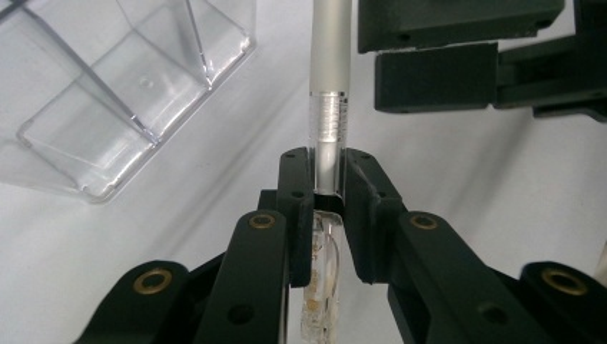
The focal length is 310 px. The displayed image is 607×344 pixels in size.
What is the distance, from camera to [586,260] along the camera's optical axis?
0.189 metres

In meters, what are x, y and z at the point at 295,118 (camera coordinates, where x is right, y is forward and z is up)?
(-0.005, 0.179, 0.031)

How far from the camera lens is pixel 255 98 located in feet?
0.582

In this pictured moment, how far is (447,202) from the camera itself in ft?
0.596

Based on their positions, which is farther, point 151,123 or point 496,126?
point 496,126

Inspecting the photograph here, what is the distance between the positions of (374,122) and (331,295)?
0.368 feet

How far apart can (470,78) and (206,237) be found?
0.135 metres

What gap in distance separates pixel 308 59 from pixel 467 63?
0.332 ft

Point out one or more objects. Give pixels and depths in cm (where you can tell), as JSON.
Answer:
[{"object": "clear box", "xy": [108, 93]}, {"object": "pen", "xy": [329, 93], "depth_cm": 10.0}]

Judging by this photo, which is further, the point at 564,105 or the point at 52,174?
the point at 52,174

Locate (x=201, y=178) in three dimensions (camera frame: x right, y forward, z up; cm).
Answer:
(-5.4, 16.3, -0.3)

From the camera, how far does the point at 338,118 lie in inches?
3.99

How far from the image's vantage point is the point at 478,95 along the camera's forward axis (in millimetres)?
109

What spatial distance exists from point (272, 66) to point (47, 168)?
0.399 feet

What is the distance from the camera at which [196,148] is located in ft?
0.545

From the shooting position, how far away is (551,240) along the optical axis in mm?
188

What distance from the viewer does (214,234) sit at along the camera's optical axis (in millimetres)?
158

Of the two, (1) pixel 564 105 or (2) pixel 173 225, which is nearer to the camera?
(1) pixel 564 105
